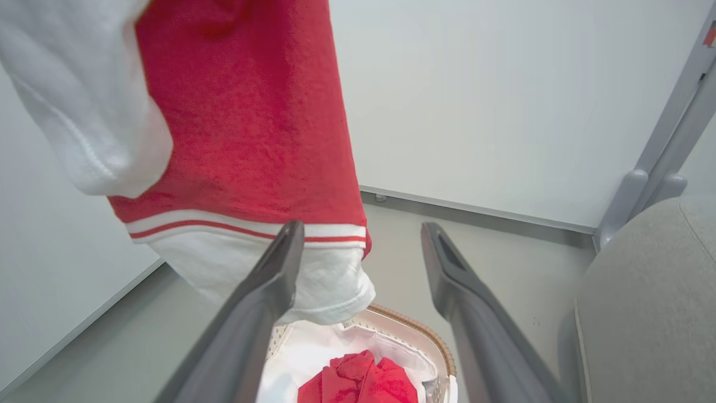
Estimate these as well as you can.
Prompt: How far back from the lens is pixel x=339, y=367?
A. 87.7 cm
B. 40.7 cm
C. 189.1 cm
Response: B

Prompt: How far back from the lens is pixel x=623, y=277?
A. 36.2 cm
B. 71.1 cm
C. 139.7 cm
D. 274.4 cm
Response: A

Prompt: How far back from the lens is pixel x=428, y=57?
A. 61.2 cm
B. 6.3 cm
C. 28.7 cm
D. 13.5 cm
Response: A

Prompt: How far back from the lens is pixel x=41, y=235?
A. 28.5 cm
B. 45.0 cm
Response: B

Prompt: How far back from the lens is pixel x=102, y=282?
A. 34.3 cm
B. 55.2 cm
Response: B

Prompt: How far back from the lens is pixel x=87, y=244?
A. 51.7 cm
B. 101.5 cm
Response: A

